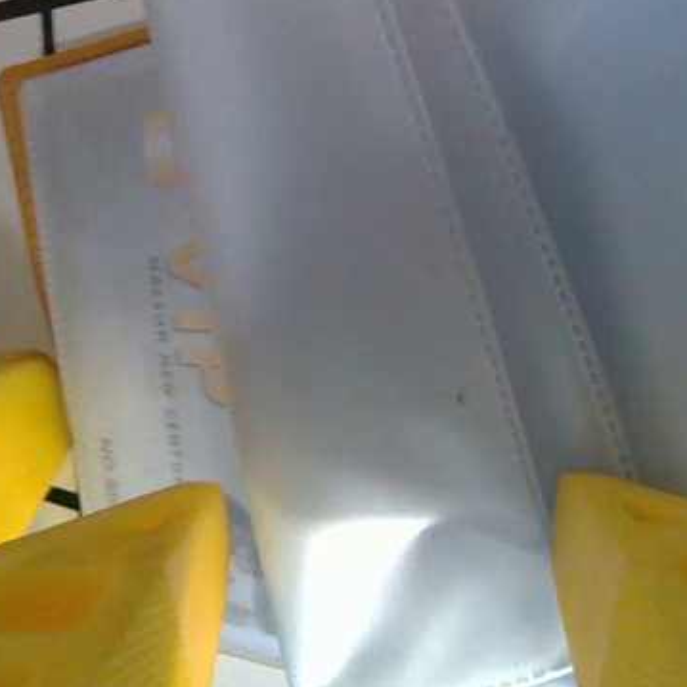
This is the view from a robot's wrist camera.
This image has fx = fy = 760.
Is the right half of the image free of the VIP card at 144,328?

Yes.

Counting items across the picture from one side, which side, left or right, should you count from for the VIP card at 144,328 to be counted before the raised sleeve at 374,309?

Left.

